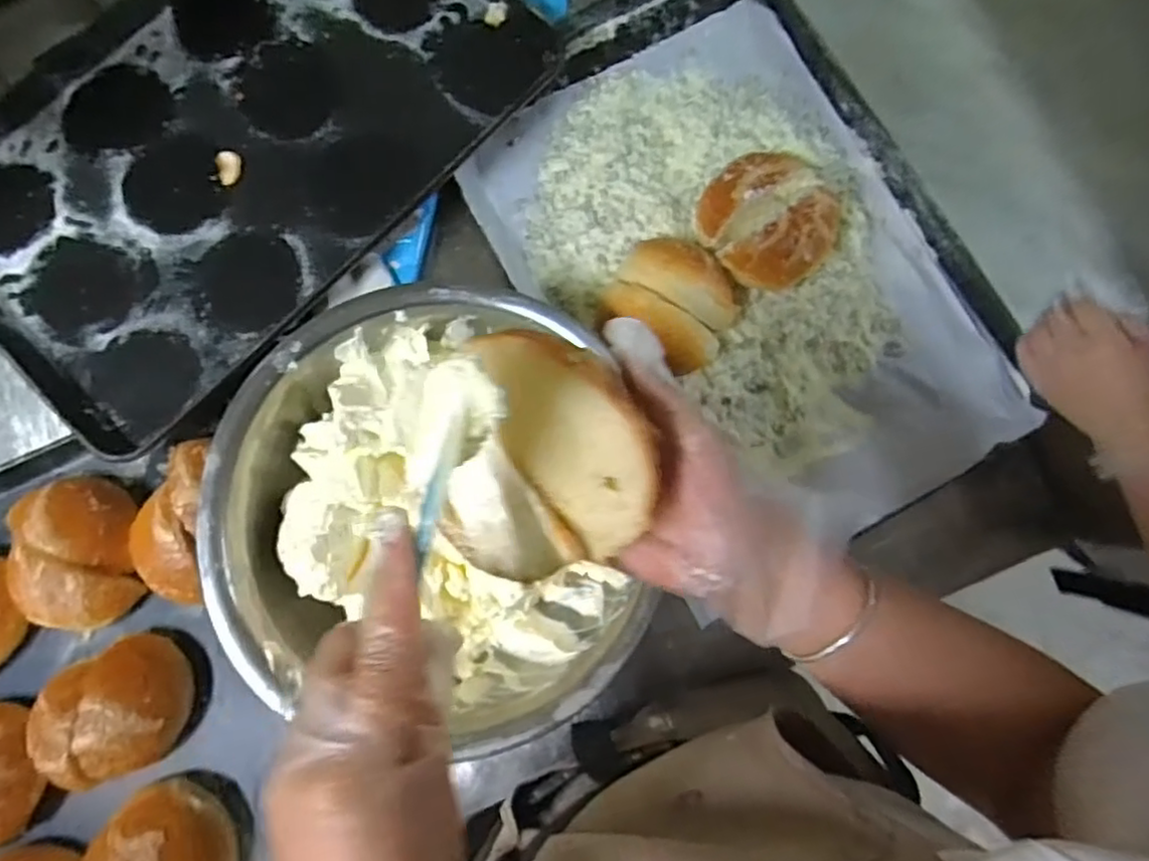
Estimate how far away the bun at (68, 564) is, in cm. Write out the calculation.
Opposite edges: (78, 475), (78, 632)
True size ≈ 14.3 cm
Size in the image = 632 - 475 = 157 px
Focal length ≈ 660 px
Distance = focal length * true size / size in the image = 660 * 14.3 / 157 = 60.1 cm
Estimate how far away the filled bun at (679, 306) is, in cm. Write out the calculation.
Opposite edges: (622, 263), (718, 350)
True size ≈ 12.1 cm
Size in the image = sqrt((718 - 622)^2 + (350 - 263)^2) = 130 px
Distance = focal length * true size / size in the image = 660 * 12.1 / 130 = 61.4 cm
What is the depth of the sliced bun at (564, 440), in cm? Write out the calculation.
Opposite edges: (531, 331), (531, 582)
True size ≈ 12.2 cm
Size in the image = 582 - 331 = 251 px
Distance = focal length * true size / size in the image = 660 * 12.2 / 251 = 32.1 cm
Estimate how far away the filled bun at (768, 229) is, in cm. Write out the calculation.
Opposite edges: (695, 220), (843, 220)
True size ≈ 13.8 cm
Size in the image = 843 - 695 = 148 px
Distance = focal length * true size / size in the image = 660 * 13.8 / 148 = 61.5 cm
